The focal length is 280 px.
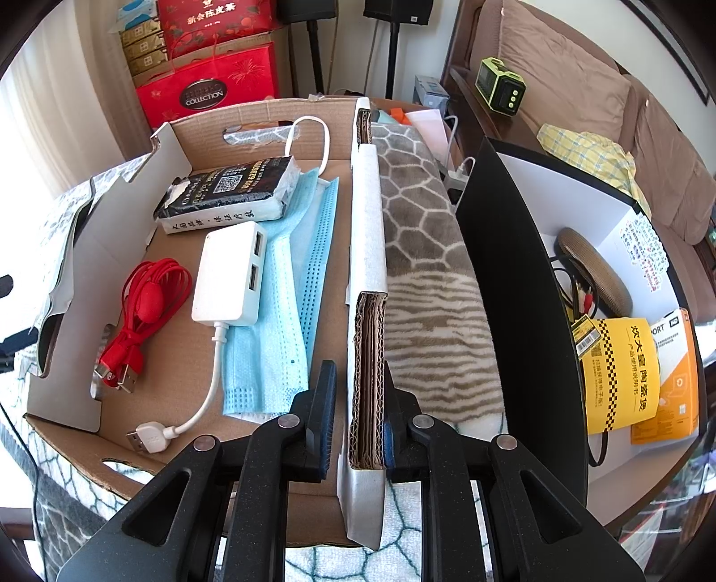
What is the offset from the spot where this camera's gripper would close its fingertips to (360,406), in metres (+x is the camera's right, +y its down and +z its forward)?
(0.001, -0.003, -0.050)

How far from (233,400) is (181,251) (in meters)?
0.116

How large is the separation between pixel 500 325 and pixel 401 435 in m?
0.164

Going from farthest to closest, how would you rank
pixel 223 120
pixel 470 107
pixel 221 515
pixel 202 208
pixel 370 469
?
pixel 470 107 > pixel 223 120 > pixel 202 208 > pixel 370 469 > pixel 221 515

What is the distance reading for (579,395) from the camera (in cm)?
9.9

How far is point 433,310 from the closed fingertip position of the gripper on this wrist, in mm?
62

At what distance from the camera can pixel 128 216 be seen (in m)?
0.142

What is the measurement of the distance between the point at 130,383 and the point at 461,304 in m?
0.199

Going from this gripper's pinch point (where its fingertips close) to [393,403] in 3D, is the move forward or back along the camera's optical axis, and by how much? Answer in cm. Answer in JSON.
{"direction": "back", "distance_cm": 4.7}

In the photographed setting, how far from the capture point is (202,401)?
120 millimetres

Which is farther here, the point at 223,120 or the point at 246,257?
the point at 223,120

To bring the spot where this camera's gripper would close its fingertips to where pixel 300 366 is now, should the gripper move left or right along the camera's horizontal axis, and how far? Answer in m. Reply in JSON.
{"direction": "left", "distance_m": 0.024}

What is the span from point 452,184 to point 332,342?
38.9 cm

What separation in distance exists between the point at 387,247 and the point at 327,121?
115mm

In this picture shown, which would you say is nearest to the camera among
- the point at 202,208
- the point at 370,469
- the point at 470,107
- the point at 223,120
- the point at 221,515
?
the point at 221,515

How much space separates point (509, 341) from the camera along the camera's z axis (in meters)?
0.180

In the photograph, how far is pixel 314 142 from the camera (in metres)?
0.203

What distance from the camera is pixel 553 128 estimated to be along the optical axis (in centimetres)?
47.7

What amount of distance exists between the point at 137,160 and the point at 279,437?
38.2 cm

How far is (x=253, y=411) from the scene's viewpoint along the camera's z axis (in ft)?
0.377

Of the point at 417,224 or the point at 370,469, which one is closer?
the point at 370,469

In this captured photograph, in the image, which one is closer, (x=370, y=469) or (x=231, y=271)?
(x=370, y=469)

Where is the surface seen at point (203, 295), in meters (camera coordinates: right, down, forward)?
(-0.078, -0.001, 0.130)

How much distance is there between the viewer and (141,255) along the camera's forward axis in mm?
159

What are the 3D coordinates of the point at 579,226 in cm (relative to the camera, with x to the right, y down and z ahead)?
(32.9, -10.3, 29.0)

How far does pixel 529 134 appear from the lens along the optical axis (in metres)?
0.360

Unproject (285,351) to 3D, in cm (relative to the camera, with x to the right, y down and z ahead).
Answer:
(-3.1, 2.5, 12.2)
